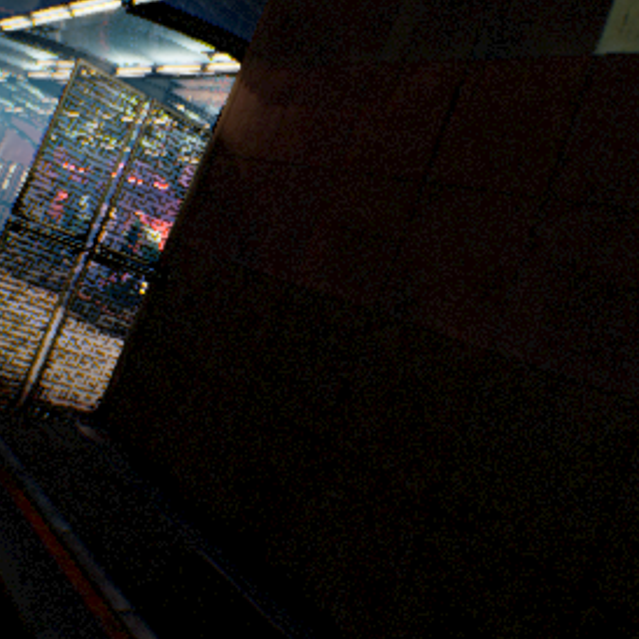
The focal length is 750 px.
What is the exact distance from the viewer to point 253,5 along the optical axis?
33.1m

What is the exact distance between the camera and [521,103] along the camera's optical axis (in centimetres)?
755

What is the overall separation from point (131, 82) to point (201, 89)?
2912 centimetres

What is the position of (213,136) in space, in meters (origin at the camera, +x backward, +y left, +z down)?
(-11.62, 1.73, -2.99)

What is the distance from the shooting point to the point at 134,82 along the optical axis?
1936 centimetres

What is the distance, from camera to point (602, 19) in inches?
281

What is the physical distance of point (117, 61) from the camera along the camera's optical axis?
47059 mm

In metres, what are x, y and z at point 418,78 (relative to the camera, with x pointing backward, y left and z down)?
(-8.69, -1.16, -2.91)

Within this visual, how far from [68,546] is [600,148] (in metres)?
6.00

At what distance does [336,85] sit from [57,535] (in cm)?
638

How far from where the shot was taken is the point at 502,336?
7029mm

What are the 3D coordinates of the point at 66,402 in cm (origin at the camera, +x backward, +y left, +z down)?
(-1197, 410, 126)

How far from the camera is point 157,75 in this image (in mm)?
17049

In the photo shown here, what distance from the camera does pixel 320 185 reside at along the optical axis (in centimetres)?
941

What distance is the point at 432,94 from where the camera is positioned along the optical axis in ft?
27.8
